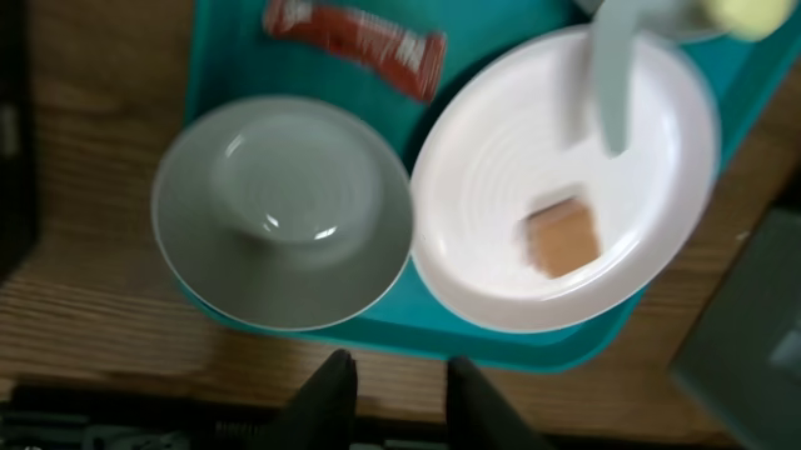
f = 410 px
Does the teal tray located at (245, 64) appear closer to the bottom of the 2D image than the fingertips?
no
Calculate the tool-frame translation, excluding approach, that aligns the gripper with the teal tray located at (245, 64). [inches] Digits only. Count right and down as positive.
(-3.0, -2.2)
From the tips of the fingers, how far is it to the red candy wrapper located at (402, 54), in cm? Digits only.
15.3
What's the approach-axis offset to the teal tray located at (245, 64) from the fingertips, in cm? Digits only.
14.6
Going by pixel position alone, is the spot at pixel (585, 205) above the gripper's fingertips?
yes
